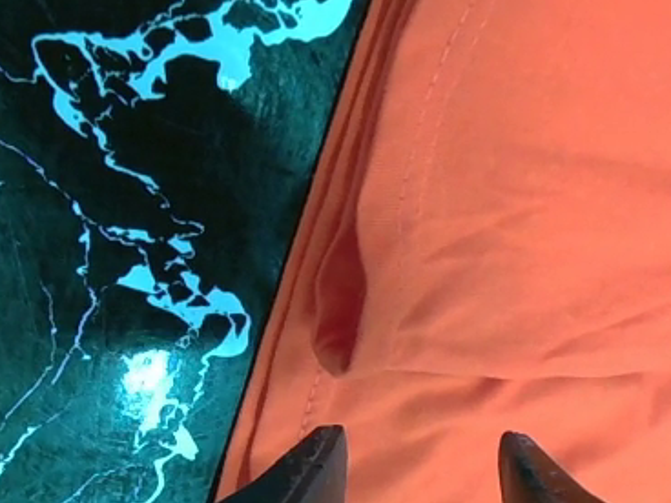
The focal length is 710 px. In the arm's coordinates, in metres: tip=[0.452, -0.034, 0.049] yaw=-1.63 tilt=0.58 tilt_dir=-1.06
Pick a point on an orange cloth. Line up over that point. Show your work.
Orange cloth: pixel (640, 217)
Where the gripper would land: (367, 383)
Error right in the image ≈ 0.080 m
Error up in the image ≈ 0.028 m
Image right, in the arm's axes = (cos(yaw), sin(yaw)) = (cos(-1.63), sin(-1.63)) = (-0.059, -0.998)
Image up, in the arm's axes = (-sin(yaw), cos(yaw)) = (0.998, -0.059)
Move = error right * image right + error up * image up = 0.080 * (-0.059, -0.998) + 0.028 * (0.998, -0.059) = (0.023, -0.081) m
Goal = tip + move = (0.452, -0.034) + (0.023, -0.081) = (0.475, -0.115) m
Length of the move = sqrt(0.023^2 + (-0.081)^2) = 0.084 m
Lined up before moving (within 0.02 m)? 0.084 >= 0.02, so no
